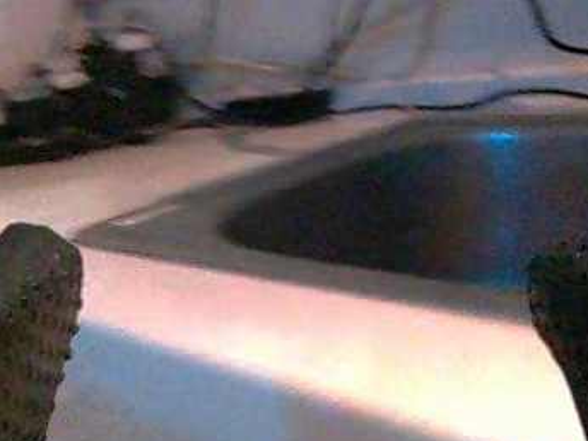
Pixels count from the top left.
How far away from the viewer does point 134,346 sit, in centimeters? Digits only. 24.4
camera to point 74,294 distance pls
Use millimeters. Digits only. 95
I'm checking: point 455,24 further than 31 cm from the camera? yep
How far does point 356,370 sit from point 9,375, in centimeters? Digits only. 13.9
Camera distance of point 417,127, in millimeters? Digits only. 629
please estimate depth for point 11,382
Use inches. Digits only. 2.9
